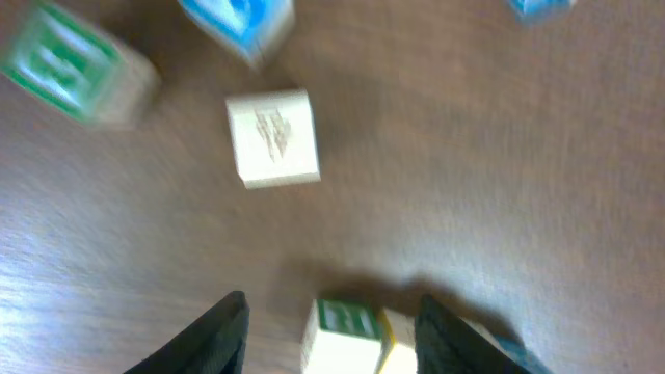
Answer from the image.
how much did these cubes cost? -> Can't tell the price from a photo.
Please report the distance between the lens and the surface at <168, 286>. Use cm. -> Looks like 16.6 cm.
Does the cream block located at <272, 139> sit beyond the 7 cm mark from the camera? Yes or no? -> yes
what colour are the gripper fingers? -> black
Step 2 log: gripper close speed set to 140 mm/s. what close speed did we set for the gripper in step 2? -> 140 mm/s
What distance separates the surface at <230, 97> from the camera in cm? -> That's 15.3 cm.
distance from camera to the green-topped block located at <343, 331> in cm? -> Close to 15.0 cm.
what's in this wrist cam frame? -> A blurry close-up of several small cubes with white, green or blue faces on a brown surface, with two dark gripper fingers at the bottom edge.
